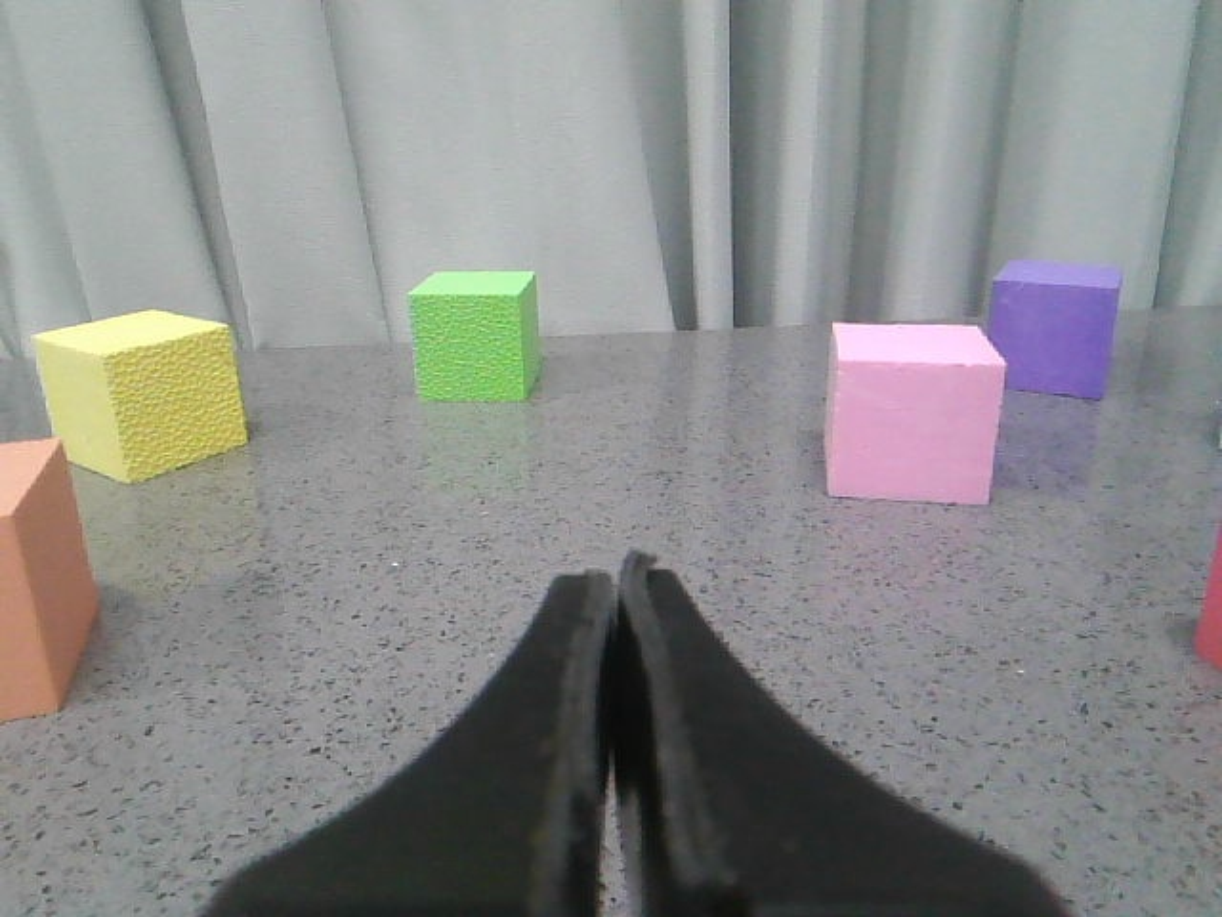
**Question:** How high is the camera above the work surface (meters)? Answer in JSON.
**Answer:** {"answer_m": 0.164}

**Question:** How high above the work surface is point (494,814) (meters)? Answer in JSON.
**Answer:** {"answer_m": 0.116}

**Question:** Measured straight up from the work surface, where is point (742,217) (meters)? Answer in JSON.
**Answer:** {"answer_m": 0.070}

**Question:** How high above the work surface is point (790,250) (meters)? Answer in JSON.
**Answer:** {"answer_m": 0.048}

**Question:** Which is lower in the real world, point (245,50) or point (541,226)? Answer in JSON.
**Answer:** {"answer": "point (541,226)"}

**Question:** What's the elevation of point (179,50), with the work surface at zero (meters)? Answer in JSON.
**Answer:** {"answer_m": 0.184}

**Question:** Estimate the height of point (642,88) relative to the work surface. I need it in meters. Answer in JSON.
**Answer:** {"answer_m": 0.158}

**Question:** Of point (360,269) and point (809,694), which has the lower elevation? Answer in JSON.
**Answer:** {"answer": "point (809,694)"}

